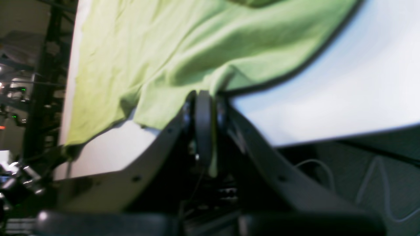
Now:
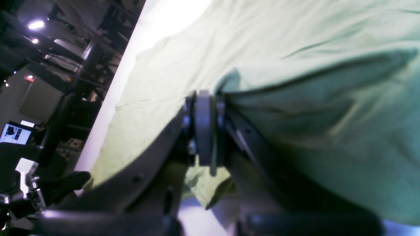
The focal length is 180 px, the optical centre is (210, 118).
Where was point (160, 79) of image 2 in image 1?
[102, 25]
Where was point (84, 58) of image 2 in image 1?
[35, 63]
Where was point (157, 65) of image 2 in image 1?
[97, 19]
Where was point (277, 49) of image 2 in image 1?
out of view
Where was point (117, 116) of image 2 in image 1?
[78, 86]
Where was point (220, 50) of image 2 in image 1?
out of view
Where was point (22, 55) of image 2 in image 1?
out of view
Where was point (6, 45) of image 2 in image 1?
out of view
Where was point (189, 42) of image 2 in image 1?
out of view
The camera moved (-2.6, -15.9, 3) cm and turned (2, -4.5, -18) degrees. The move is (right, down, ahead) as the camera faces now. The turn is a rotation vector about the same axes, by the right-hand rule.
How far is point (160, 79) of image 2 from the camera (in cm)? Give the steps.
Same point in image 1: (102, 25)
Lens distortion: small
Without the rotation = (102, 25) rotated by (-2, 4.5, 18) degrees = (153, 11)
Shift in y = 11 - 79 = -68 px
Pixels from centre = 11 - 118 = -107 px
Depth = (focal length * move down - pixels from centre * move ahead) / shift = (180 * (-15.9) - (-107) * 3) / (-68) = (-2862 - (-321)) / (-68) = -2541 / (-68) = 37.4 cm
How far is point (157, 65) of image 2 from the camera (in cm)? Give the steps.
Same point in image 1: (97, 19)
Lens distortion: small
Without the rotation = (97, 19) rotated by (-2, 4.5, 18) degrees = (150, 4)
Shift in y = 4 - 65 = -61 px
Pixels from centre = 4 - 118 = -114 px
Depth = (focal length * move down - pixels from centre * move ahead) / shift = (180 * (-15.9) - (-114) * 3) / (-61) = (-2862 - (-342)) / (-61) = -2520 / (-61) = 41.3 cm
